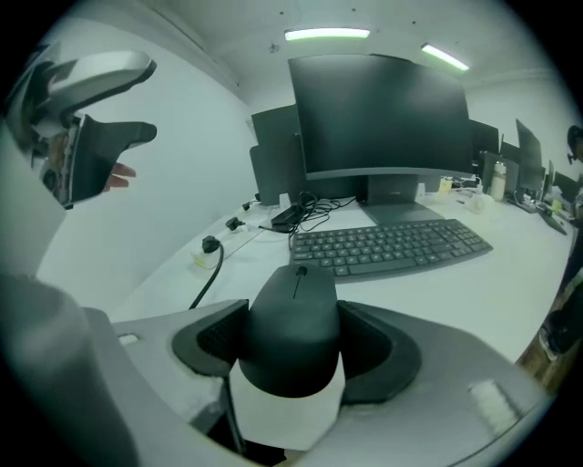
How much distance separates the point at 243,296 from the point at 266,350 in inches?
4.93

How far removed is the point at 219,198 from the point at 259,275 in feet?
5.161

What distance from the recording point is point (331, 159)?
0.294 metres

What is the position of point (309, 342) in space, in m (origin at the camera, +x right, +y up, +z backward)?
(0.011, -0.067, -0.073)

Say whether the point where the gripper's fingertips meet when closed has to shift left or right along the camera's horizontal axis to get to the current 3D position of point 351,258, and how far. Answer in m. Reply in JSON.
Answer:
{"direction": "right", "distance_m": 0.097}

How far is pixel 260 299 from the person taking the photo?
0.334 feet

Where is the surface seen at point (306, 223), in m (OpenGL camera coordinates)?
(0.041, 0.030, -0.378)

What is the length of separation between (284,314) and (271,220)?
0.992 feet

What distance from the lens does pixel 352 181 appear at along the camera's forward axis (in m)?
0.485

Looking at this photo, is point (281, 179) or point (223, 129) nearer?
point (281, 179)

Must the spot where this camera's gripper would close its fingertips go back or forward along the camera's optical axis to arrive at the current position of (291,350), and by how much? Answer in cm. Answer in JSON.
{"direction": "back", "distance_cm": 3.6}

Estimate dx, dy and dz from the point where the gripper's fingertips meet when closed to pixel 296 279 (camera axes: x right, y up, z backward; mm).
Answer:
(11, 15, -7)

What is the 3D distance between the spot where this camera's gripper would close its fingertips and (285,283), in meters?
0.014

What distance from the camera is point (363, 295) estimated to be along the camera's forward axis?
15.4cm

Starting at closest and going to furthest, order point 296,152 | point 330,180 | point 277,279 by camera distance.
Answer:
point 277,279, point 296,152, point 330,180

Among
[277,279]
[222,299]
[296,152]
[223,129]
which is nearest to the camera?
[277,279]

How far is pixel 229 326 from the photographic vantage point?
7.7cm

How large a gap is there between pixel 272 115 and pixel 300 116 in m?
0.384

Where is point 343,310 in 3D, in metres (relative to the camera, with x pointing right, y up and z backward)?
(0.038, -0.056, -0.090)

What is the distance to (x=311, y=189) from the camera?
512 mm

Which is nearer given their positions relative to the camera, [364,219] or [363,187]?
[364,219]

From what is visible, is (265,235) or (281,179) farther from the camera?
(281,179)

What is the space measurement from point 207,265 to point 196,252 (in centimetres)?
4.8

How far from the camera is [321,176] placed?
0.315 m

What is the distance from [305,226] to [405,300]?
27.4 centimetres

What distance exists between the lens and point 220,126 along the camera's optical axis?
1.472 meters

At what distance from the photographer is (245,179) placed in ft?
7.039
